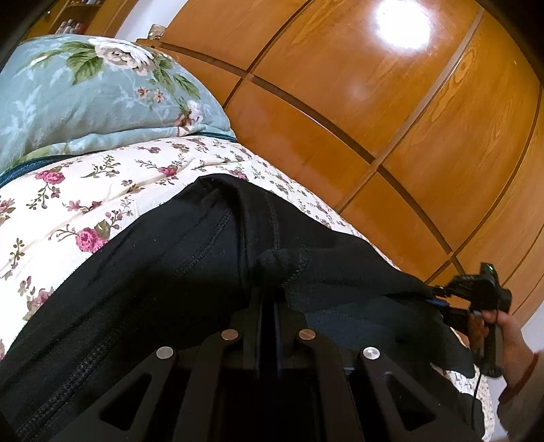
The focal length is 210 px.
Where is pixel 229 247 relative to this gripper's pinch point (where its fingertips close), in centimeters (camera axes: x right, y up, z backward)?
(-2.7, 2.6, -1.7)

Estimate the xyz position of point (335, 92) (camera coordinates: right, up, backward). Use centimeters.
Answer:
(15.7, 33.0, -38.0)

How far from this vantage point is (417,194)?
42.8 centimetres

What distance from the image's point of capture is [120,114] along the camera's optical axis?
0.17m

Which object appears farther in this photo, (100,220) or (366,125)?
(366,125)

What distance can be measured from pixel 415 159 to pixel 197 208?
50.8 centimetres

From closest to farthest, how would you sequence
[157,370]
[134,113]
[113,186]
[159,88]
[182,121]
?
[157,370] → [113,186] → [134,113] → [159,88] → [182,121]

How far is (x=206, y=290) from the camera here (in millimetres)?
118

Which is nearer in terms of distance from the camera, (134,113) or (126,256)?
(126,256)

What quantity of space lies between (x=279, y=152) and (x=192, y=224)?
0.39 m

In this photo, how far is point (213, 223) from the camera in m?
0.16

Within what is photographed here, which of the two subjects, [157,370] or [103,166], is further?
[103,166]

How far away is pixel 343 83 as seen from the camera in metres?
0.36

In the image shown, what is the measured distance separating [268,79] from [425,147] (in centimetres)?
41.9

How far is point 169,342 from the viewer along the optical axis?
0.09 m

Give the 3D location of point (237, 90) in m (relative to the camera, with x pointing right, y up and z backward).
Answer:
(-0.074, 0.365, -0.429)

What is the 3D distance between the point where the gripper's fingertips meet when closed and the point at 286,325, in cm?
4.7

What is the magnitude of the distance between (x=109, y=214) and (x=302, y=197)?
0.33 meters

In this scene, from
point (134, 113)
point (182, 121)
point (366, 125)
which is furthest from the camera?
point (366, 125)

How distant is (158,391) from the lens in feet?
0.14

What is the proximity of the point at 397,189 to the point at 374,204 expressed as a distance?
7.5cm

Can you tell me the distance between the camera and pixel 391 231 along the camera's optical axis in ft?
1.60

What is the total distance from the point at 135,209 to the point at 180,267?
5.9 cm

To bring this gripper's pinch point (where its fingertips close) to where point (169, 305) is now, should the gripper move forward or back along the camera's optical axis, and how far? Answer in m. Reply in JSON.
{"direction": "back", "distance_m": 0.032}

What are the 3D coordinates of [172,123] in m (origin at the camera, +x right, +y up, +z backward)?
(-0.151, 0.178, -0.273)

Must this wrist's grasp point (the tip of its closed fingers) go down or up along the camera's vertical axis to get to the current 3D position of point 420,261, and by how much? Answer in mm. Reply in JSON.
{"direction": "down", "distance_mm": 42}

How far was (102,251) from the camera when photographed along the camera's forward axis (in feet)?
0.28
